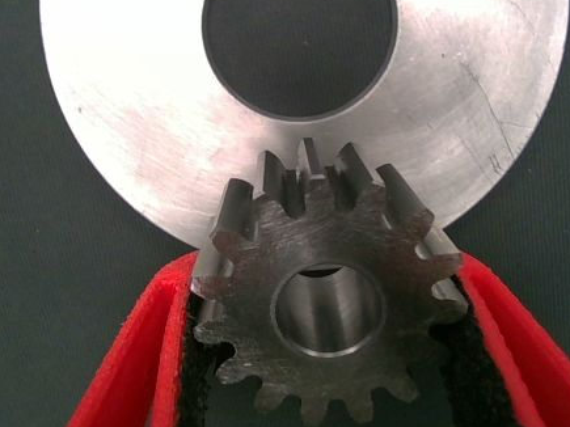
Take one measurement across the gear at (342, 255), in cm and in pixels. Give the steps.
Real size ≈ 4.5 cm
Edges: (262, 410), (389, 166)
Apparent size = sqrt((389 - 262)^2 + (410 - 166)^2) = 275 px
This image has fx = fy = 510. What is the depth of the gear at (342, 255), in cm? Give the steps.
Depth = focal length * real size / apparent size = 510 * 4.5 / 275 = 8.3 cm
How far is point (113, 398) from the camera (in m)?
0.07
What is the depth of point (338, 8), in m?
0.14
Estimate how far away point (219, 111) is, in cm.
13.8
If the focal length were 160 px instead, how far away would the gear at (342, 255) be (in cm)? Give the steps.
Depth = focal length * real size / apparent size = 160 * 4.5 / 275 = 2.6 cm
